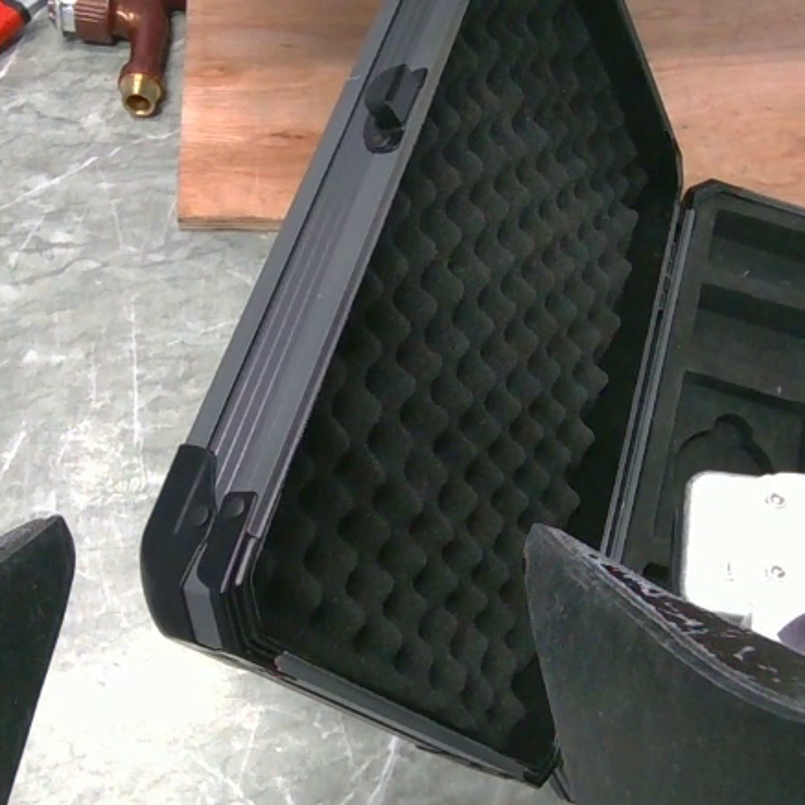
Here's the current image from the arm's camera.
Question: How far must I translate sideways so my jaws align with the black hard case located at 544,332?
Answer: Right by 4 inches.

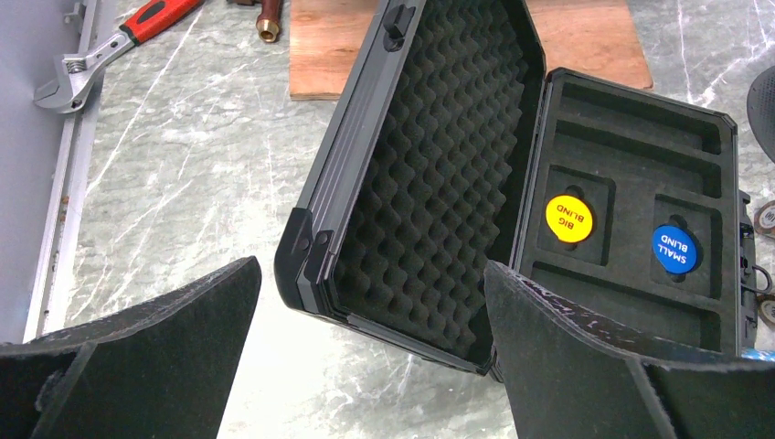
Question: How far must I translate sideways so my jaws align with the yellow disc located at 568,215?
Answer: Right by 7 inches.

